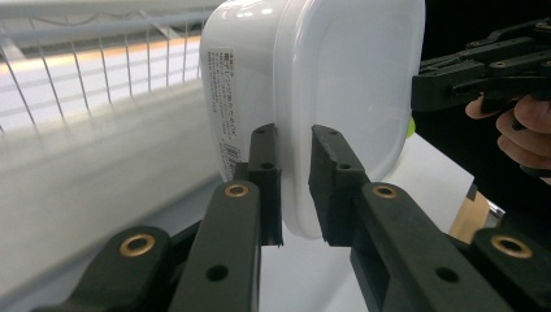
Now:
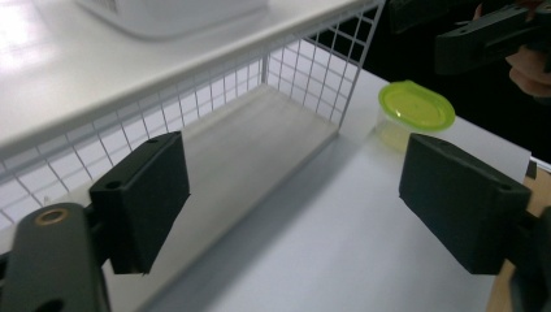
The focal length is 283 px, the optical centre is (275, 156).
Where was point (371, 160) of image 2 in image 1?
hidden
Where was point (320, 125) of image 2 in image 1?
hidden
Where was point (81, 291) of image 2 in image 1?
on the gripper
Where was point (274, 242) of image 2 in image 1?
hidden
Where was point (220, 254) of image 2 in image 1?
[162, 222]
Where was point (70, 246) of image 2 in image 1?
on the gripper
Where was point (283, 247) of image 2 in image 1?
hidden
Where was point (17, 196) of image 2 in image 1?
out of view
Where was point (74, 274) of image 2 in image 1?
on the gripper
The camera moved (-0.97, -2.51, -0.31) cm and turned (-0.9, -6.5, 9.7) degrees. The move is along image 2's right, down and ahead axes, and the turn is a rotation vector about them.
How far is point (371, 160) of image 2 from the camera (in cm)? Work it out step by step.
Same point in image 1: hidden, so can't triangulate
Depth by eye ≈ 39.7 cm
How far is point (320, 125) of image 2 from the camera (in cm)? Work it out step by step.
Same point in image 1: hidden, so can't triangulate
Depth by eye ≈ 41.4 cm
